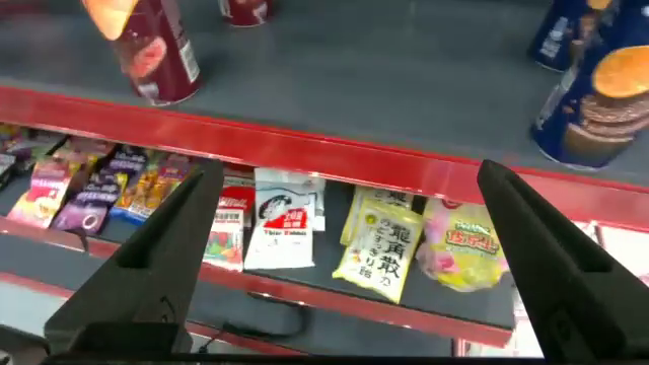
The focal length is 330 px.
real distance the spot at (594, 123) to the spot at (153, 19) = 33.6 cm
lens-to-spot at (199, 305) distance = 100.0 cm
the spot at (594, 123) depth = 23.2 cm
distance camera to the spot at (153, 19) = 26.4 cm
camera distance difference the spot at (349, 199) vs the spot at (471, 29) = 35.6 cm
